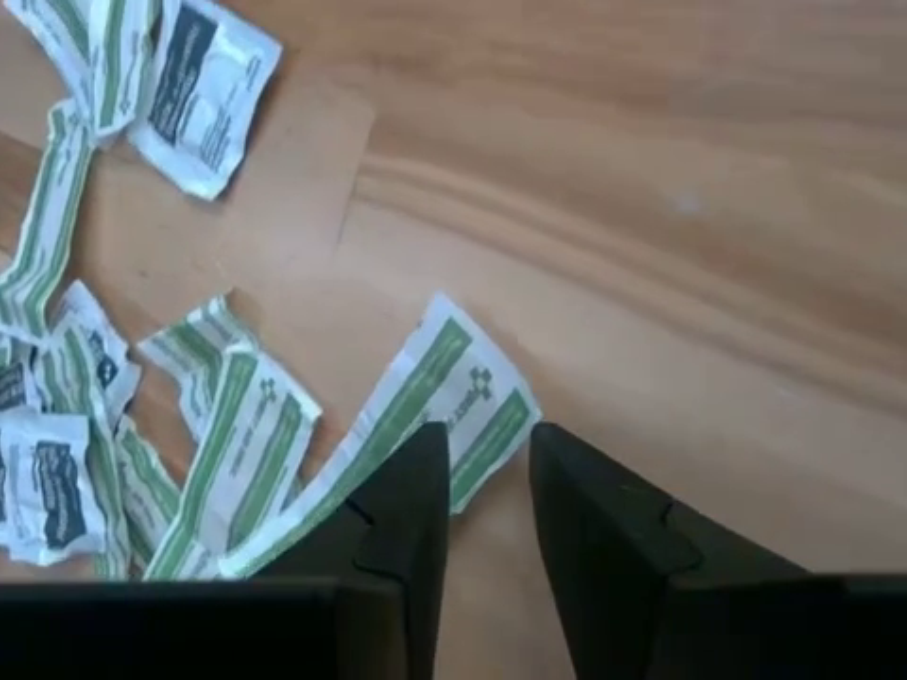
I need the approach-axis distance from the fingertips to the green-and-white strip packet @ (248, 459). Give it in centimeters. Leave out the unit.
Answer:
3.3
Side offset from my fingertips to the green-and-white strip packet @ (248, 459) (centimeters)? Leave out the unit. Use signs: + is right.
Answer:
-5.7
